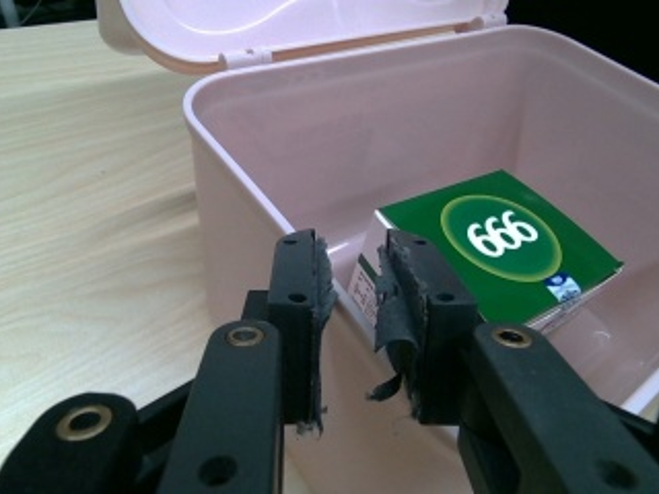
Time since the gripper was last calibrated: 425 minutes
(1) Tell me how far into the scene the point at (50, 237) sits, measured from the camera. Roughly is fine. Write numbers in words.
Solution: twenty-six centimetres
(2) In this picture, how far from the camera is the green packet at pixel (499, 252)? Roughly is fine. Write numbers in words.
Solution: nineteen centimetres
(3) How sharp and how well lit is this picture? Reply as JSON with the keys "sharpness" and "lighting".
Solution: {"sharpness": "slightly soft", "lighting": "adequate indoor light"}
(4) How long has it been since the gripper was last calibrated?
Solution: It has been 425 minutes since the gripper was last calibrated.
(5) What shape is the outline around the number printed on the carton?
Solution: An oval
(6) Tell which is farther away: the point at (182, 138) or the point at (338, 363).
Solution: the point at (182, 138)
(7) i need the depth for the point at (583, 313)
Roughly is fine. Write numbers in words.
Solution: twenty-seven centimetres
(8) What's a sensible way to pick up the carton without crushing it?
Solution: Grip opposite sides gently
